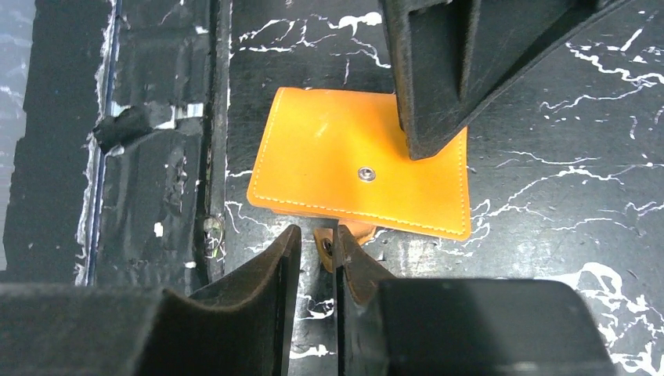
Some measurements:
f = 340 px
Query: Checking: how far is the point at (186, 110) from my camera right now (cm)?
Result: It's 21.0 centimeters away.
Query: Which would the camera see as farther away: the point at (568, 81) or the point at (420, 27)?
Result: The point at (568, 81) sits farther back.
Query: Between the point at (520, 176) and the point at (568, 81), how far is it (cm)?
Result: Around 6.4 centimeters.
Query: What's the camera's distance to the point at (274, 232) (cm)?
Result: The point at (274, 232) sits about 19.3 centimeters away.
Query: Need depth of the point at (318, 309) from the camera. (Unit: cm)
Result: Around 18.6 centimeters.
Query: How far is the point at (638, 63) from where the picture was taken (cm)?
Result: I'd say 19.2 centimeters.
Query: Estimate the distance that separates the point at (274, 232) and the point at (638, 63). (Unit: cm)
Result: Roughly 23.0 centimeters in a straight line.
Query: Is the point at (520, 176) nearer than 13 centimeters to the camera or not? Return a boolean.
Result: false
